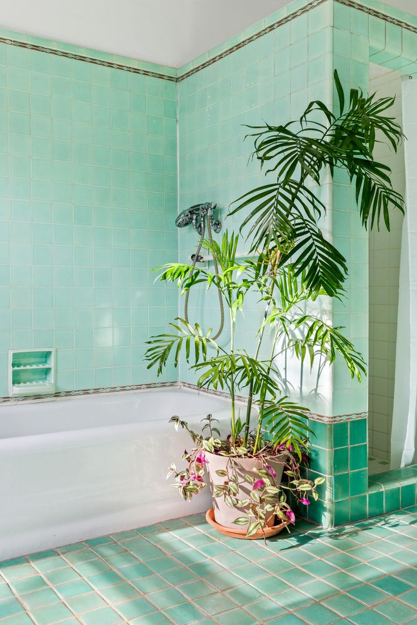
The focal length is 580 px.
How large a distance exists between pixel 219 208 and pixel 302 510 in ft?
5.39

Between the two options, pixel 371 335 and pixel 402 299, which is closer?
pixel 402 299

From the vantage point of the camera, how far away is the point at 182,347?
11.5 feet

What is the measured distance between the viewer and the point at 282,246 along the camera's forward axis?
2.31 m

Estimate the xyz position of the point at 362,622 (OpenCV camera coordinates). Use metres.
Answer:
(0.47, 0.95, 1.77)

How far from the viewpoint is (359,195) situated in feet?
8.60

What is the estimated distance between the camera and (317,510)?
2.51m

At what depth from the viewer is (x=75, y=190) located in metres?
3.20

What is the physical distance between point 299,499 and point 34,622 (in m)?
1.23

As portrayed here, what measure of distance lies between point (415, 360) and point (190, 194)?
160 centimetres

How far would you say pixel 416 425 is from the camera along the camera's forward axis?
3.01 m

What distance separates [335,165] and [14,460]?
1.75 m

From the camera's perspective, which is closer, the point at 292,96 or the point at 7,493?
the point at 7,493

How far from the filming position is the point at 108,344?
10.9 feet

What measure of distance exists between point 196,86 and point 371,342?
1.87 m

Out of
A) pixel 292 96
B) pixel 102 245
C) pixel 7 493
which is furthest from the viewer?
pixel 102 245

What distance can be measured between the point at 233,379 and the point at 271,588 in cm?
85

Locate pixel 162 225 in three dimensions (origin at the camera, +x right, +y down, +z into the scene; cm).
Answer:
(-28, -53, 353)

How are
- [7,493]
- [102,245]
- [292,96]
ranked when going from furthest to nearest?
[102,245], [292,96], [7,493]

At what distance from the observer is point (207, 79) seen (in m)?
3.28

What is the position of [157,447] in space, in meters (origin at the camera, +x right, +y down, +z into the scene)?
(-0.23, 0.60, 2.54)

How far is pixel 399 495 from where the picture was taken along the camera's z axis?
106 inches

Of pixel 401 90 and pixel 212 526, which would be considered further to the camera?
pixel 401 90
